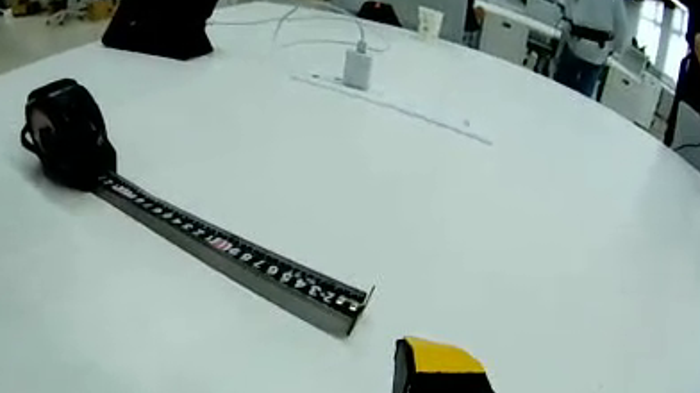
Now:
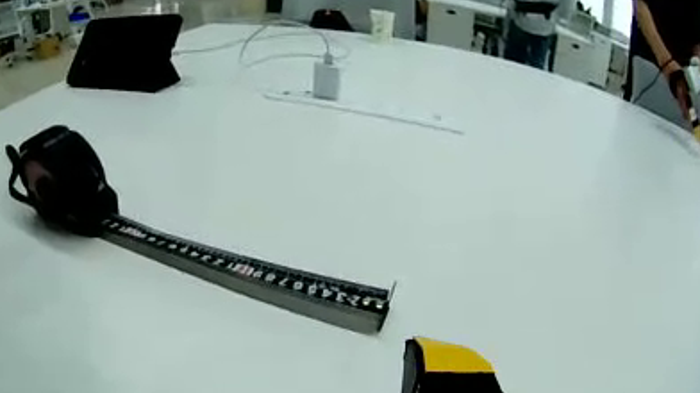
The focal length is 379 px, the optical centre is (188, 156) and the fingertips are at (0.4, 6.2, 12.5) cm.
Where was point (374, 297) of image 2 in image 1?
[350, 298]
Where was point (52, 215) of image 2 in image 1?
[50, 164]
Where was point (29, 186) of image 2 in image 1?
[34, 134]
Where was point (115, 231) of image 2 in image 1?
[108, 188]
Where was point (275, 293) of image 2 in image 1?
[250, 275]
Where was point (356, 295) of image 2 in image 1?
[331, 292]
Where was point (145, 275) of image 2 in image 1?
[129, 237]
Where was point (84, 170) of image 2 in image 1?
[84, 124]
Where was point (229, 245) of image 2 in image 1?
[212, 217]
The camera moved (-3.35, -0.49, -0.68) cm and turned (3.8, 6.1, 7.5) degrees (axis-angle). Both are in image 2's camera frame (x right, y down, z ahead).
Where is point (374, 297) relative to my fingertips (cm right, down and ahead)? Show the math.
In image 1: (350, 298)
Lens distortion: too large to triangulate
Depth ≈ 20.6 cm
Right of the camera ≈ 11.7 cm
Down from the camera ≈ 8.9 cm
From the fingertips = (right, down, depth) - fingertips = (11.7, 8.9, 20.6) - (0.4, 6.2, 12.5) = (11.3, 2.7, 8.1) cm
Between the fingers? no
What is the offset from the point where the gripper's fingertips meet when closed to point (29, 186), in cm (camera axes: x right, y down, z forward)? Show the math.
In image 1: (34, 134)
Lens distortion: small
Without the rotation = (34, 134) rotated by (-3.8, -6.1, -7.5) degrees = (-15, 183)
Parallax in x = -15 - 29 = -44 px
Pixels from centre = -15 - 188 = -203 px
Depth = (focal length · move right - pixels from centre · move ahead) / parallax = (379 · (-3.35) - (-203) · (-0.68)) / (-44) = (-1269.65 - 138.04) / (-44) = -1407.69 / (-44) = 32.0 cm
Right of the camera ≈ -14.3 cm
Down from the camera ≈ 2.8 cm
From the fingertips = (right, down, depth) - fingertips = (-14.3, 2.8, 32.0) - (0.4, 6.2, 12.5) = (-14.7, -3.4, 19.5) cm
Between the fingers? no
